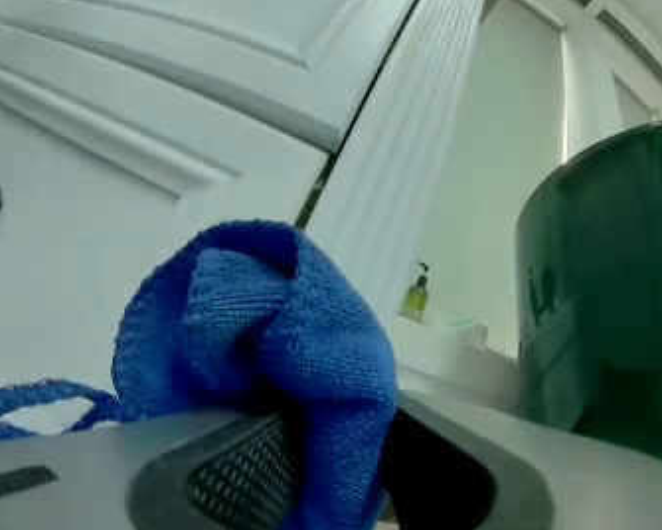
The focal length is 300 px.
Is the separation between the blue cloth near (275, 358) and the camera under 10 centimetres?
Yep.
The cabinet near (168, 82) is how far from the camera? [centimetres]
The cabinet near (168, 82) sits 13.1 centimetres from the camera.
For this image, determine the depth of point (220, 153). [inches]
Point (220, 153) sits 5.0 inches from the camera.
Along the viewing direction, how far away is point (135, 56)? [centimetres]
Along the camera's viewing axis, point (135, 56) is 12.8 centimetres out.
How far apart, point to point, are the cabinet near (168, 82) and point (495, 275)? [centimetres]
The cabinet near (168, 82) and point (495, 275) are 102.2 centimetres apart.
